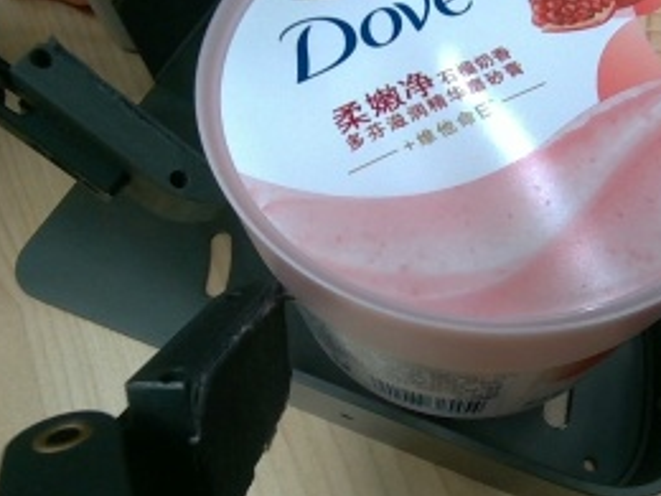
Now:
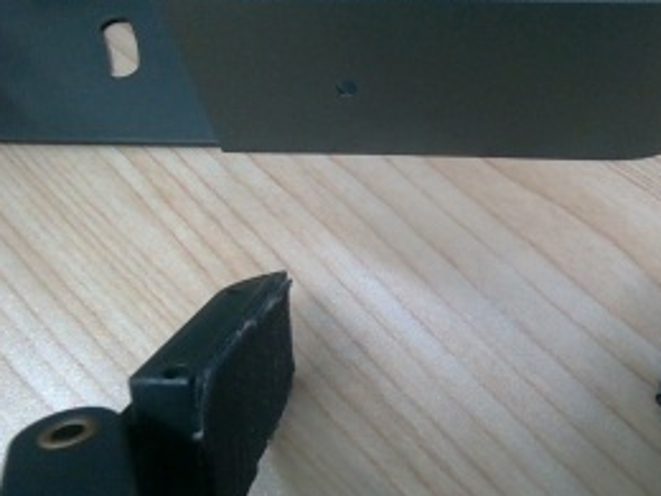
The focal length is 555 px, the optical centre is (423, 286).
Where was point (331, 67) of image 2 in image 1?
[333, 409]
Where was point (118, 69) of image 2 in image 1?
[210, 285]
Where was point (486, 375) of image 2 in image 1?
out of view
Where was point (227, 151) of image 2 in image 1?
hidden
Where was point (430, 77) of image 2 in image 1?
[400, 438]
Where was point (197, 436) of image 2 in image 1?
on the gripper
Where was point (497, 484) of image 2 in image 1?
out of view
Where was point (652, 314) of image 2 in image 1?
out of view
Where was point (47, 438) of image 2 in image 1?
on the gripper
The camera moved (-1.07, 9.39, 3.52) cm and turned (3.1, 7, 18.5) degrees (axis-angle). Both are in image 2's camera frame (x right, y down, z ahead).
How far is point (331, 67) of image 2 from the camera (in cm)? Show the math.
Same point in image 1: (333, 409)
Lens distortion: small
Corrected for the turn = (333, 409) rotated by (-3.1, -7, -18.5) degrees = (312, 478)
Disparity in y = 478 - 67 = 411 px
Pixels from centre = 478 - 286 = 192 px
Depth = (focal length * move down - pixels from centre * move ahead) / disparity = (555 * 9.39 - 192 * 3.52) / 411 = (5211.45 - 675.84) / 411 = 4535.61 / 411 = 11.0 cm
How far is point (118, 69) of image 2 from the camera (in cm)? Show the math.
Same point in image 1: (210, 285)
Lens distortion: small
Corrected for the turn = (210, 285) rotated by (-3.1, -7, -18.5) degrees = (144, 399)
Disparity in y = 399 - 69 = 330 px
Pixels from centre = 399 - 286 = 113 px
Depth = (focal length * move down - pixels from centre * move ahead) / disparity = (555 * 9.39 - 113 * 3.52) / 330 = (5211.45 - 397.76) / 330 = 4813.69 / 330 = 14.6 cm
